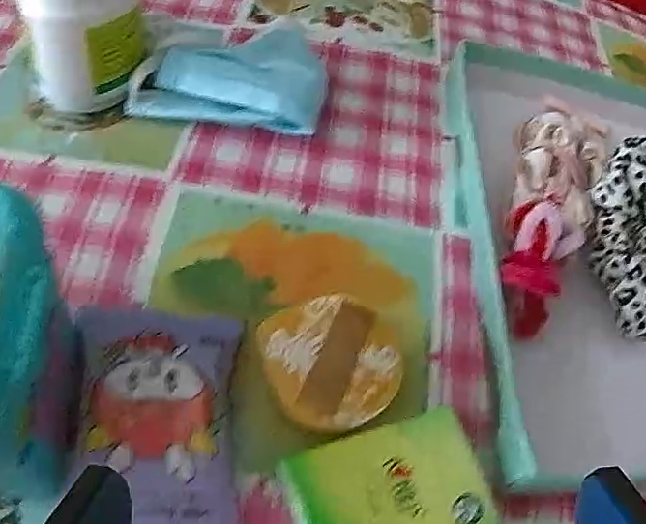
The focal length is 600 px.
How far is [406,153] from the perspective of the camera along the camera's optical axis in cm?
28.9

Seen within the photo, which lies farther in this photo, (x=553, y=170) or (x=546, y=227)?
(x=553, y=170)

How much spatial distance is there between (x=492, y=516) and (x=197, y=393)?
107 mm

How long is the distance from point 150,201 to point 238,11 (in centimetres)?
15.3

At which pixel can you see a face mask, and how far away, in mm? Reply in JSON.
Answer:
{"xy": [237, 82], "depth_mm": 265}

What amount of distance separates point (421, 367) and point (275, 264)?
72 millimetres

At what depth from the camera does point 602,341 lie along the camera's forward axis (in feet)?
0.800

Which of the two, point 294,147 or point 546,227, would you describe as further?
point 294,147

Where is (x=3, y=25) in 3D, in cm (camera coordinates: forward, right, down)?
(30.0, -19.2, -14.5)

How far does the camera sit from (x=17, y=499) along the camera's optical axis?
0.576 feet

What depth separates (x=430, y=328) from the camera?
9.34 inches

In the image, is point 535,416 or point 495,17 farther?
point 495,17

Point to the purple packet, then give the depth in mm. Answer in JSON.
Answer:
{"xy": [166, 421], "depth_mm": 187}

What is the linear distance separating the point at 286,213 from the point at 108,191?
80mm

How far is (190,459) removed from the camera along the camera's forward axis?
0.600 feet

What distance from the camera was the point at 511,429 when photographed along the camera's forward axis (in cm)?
19.0

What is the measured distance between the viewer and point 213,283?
23.3 centimetres

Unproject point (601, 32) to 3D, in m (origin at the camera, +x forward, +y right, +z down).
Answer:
(0.399, 0.212, -0.182)

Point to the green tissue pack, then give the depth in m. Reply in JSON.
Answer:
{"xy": [389, 500], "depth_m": 0.176}

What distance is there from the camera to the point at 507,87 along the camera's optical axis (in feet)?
1.053
